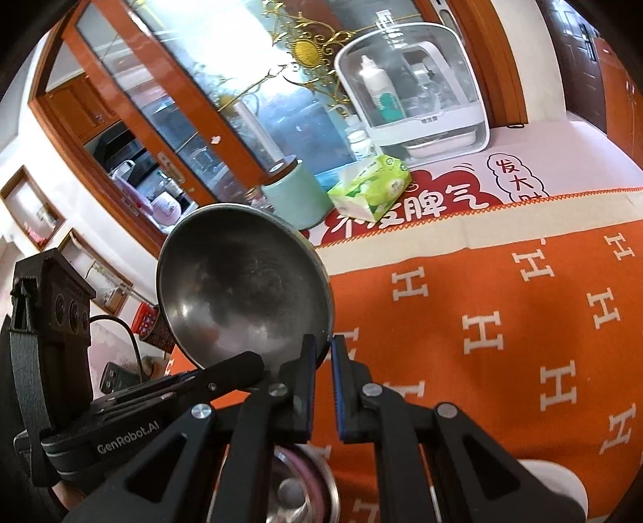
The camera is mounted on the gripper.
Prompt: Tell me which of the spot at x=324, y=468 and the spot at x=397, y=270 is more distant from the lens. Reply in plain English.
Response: the spot at x=397, y=270

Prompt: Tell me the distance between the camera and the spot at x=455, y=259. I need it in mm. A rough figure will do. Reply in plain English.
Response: Roughly 289 mm from the viewpoint.

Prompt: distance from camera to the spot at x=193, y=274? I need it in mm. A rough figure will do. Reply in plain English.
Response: About 143 mm from the camera.

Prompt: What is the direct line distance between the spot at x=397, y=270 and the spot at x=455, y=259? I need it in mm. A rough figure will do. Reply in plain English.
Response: Roughly 82 mm.

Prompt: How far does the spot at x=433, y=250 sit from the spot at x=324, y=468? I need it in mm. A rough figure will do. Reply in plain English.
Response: Roughly 294 mm.

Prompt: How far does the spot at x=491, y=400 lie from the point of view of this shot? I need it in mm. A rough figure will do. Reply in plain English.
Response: Approximately 172 mm.

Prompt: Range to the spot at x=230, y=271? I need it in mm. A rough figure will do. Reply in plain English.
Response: About 152 mm from the camera.

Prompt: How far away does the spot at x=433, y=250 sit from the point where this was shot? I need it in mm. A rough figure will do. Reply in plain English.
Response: Depth: 316 mm.

